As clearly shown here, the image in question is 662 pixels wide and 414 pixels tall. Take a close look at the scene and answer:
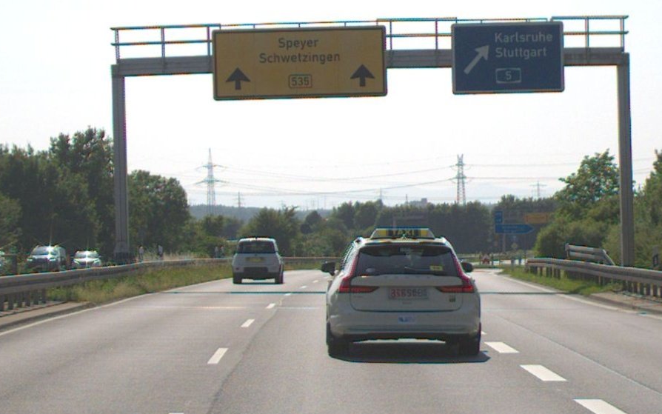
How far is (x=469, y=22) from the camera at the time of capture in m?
76.9

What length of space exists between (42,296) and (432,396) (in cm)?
2693

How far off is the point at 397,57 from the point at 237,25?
4990mm

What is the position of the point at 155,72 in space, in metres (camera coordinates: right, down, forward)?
(-5.29, -4.04, 76.93)

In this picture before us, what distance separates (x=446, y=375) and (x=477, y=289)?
2394 mm

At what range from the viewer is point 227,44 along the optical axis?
76.9 meters

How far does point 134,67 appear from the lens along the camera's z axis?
7681cm

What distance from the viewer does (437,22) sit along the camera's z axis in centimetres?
7696

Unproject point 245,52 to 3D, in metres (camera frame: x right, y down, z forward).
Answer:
(-2.58, -4.61, 76.63)

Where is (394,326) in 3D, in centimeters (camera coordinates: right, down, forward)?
(73, 137, 2926)

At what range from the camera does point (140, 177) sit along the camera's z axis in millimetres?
76926

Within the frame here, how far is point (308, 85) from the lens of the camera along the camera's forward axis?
76588 millimetres

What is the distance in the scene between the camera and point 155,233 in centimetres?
7695

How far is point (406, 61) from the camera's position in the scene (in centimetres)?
7652

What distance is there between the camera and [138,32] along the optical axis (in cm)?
7698
